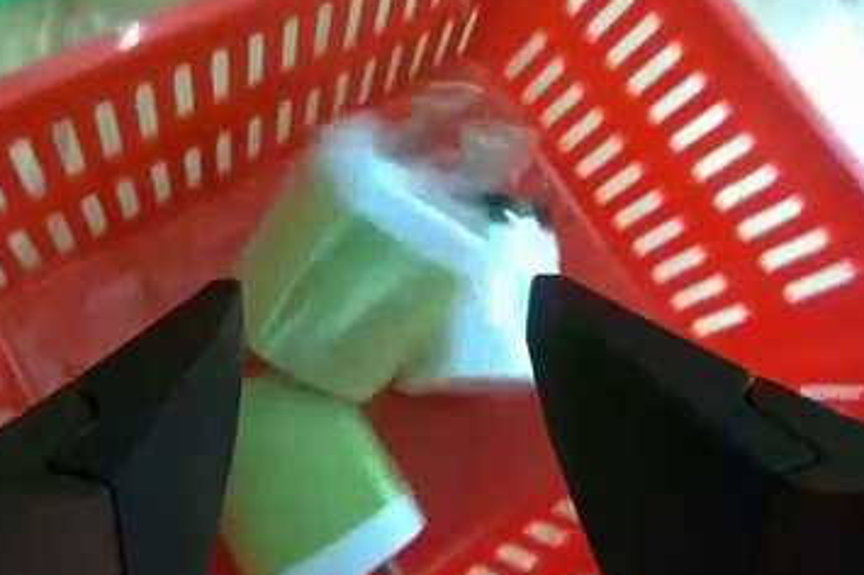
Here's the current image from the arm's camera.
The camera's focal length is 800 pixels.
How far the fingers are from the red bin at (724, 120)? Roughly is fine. 8 centimetres.
